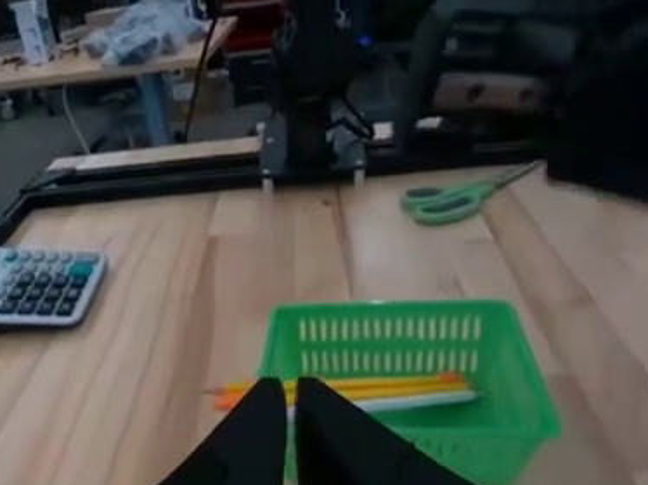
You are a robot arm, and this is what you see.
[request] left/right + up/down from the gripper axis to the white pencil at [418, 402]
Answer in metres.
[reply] To center the white pencil at [418, 402] on the tool axis, the gripper moves 0.09 m to the right and 0.11 m down.
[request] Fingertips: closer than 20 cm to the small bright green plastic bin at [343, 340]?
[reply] No.
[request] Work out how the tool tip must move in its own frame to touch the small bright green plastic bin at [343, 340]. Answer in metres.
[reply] Move the gripper 0.05 m to the right, 0.09 m down and 0.25 m forward.
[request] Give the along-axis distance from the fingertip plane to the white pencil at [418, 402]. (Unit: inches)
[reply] 8 in from the fingertips.
